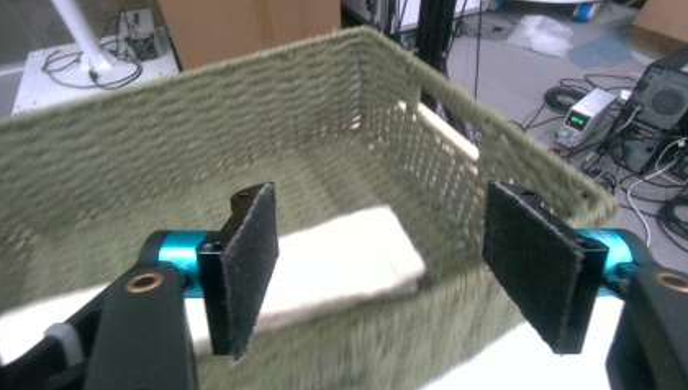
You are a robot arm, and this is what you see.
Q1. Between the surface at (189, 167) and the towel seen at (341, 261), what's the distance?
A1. About 7.1 in

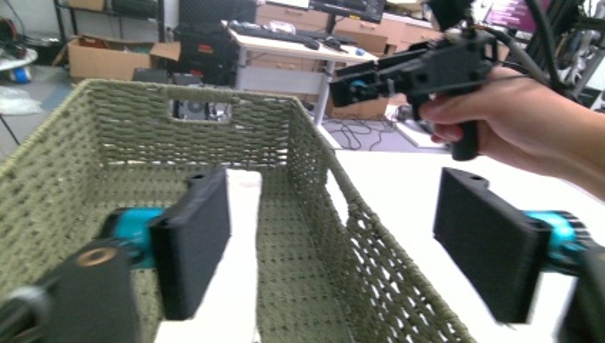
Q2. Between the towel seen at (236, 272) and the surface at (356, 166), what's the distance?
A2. About 12.9 in

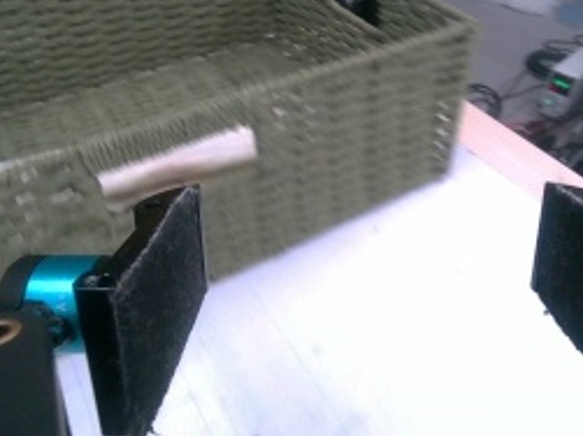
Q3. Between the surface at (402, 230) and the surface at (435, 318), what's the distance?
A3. About 2.8 in

